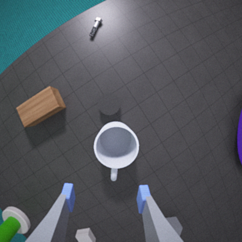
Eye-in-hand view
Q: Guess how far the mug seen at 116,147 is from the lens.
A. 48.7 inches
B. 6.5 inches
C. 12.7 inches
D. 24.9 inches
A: C
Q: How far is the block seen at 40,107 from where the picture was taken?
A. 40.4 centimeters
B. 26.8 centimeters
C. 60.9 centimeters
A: B
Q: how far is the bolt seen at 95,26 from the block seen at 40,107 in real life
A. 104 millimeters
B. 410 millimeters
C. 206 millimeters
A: C
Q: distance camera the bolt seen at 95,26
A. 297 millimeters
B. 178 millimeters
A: A
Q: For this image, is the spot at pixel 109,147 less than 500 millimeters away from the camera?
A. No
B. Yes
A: B
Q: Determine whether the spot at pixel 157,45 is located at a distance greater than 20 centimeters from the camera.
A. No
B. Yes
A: B
